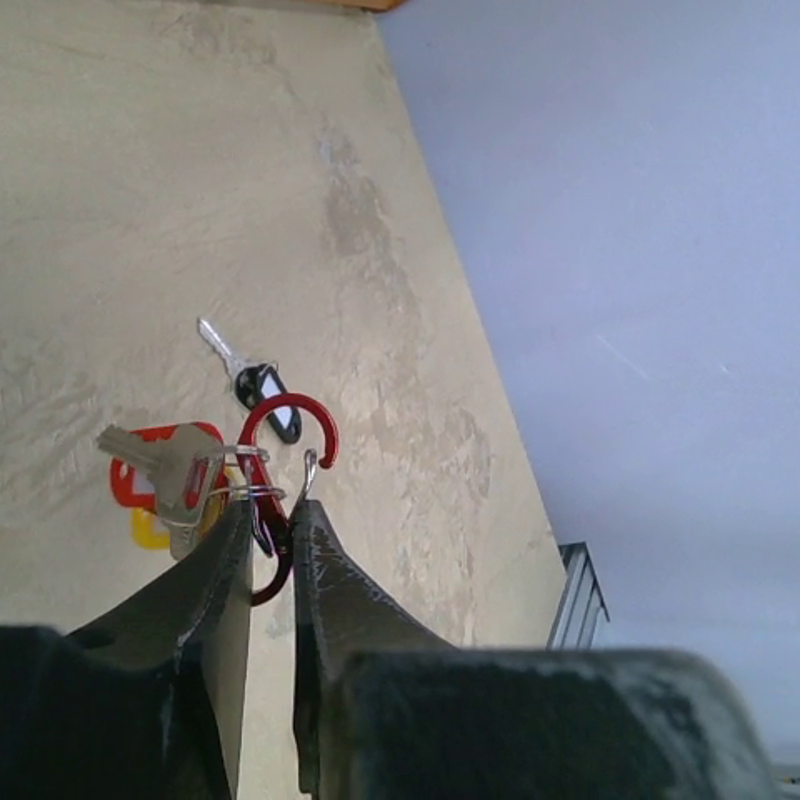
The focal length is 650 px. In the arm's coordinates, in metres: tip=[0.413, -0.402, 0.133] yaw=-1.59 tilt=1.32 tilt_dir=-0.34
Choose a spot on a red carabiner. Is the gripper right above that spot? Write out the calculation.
Red carabiner: pixel (272, 515)
Going straight down, the gripper lands at: (17, 552)
Gap right in the picture ≈ -0.005 m (measured in the arm's xy plane; from this camera angle, the point appears right of the landing spot)
Gap up in the picture ≈ -0.001 m
Picture right, in the arm's axes = (cos(yaw), sin(yaw)) = (cos(-1.59), sin(-1.59)) = (-0.019, -1.000)
Picture up, in the arm's axes = (-sin(yaw), cos(yaw)) = (1.000, -0.019)
Move = gap right × picture right + gap up × picture up = -0.005 × (-0.019, -1.000) + (-0.001) × (1.000, -0.019) = (-0.001, 0.005) m
New position = tip + move = (0.413, -0.402) + (-0.001, 0.005) = (0.412, -0.397) m
Length of the move = √((-0.001)² + 0.005²) = 0.005 m
Lined up (within 0.02 m)? 0.005 < 0.02, so yes
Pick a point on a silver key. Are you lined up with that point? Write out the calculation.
Silver key: pixel (182, 465)
Going straight down, the gripper lands at: (17, 552)
Gap right in the picture ≈ -0.006 m (measured in the arm's xy plane; from this camera angle, the point appears right of the landing spot)
Gap up in the picture ≈ 0.015 m
Picture right, in the arm's axes = (cos(yaw), sin(yaw)) = (cos(-1.59), sin(-1.59)) = (-0.019, -1.000)
Picture up, in the arm's axes = (-sin(yaw), cos(yaw)) = (1.000, -0.019)
Move = gap right × picture right + gap up × picture up = -0.006 × (-0.019, -1.000) + 0.015 × (1.000, -0.019) = (0.015, 0.006) m
New position = tip + move = (0.413, -0.402) + (0.015, 0.006) = (0.428, -0.396) m
Length of the move = √(0.015² + 0.006²) = 0.016 m
Lined up (within 0.02 m)? 0.016 < 0.02, so yes
